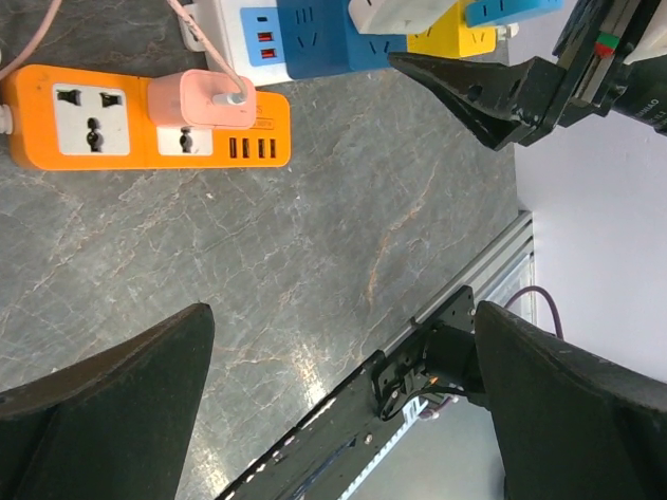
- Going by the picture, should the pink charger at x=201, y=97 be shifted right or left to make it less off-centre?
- right
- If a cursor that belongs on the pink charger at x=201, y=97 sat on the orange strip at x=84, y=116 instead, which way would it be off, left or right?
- left
